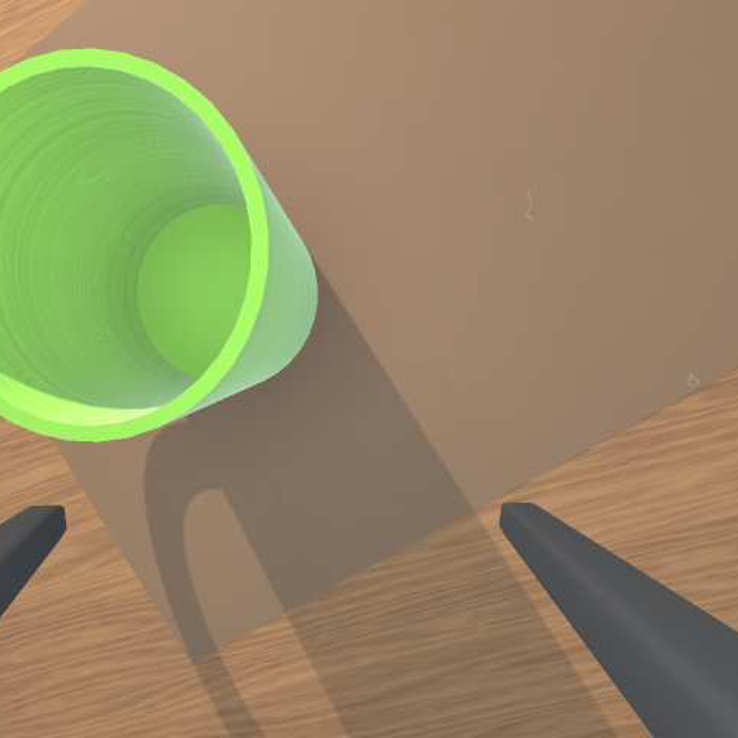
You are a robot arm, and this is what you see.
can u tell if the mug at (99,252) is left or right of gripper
left
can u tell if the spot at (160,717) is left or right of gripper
left
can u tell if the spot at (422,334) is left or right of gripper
right
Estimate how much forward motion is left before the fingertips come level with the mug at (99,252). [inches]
2.1 inches
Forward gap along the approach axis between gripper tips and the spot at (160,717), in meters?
0.056 meters
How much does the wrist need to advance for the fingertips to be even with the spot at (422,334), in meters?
0.064 meters
